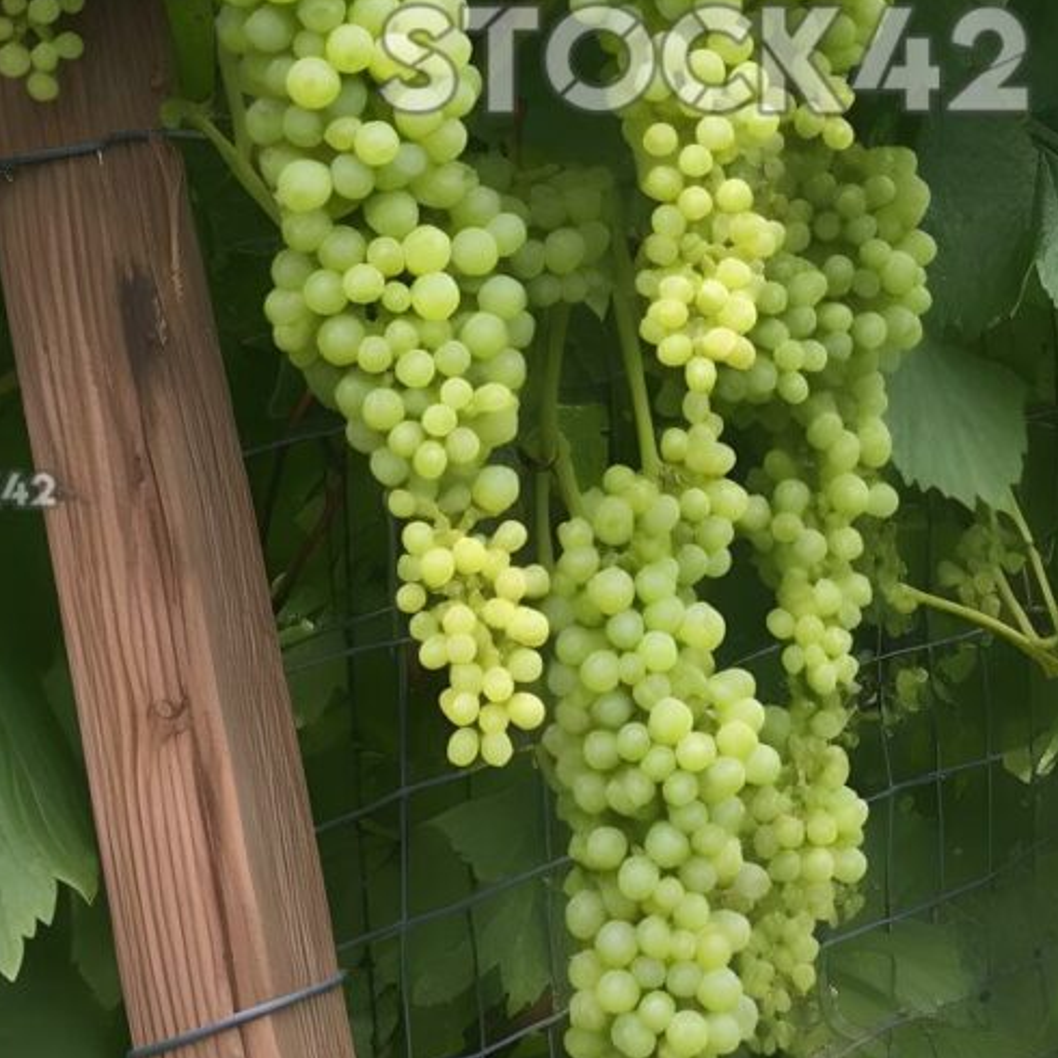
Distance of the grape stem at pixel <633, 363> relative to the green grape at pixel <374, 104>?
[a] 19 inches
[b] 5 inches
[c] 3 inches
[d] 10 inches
[b]
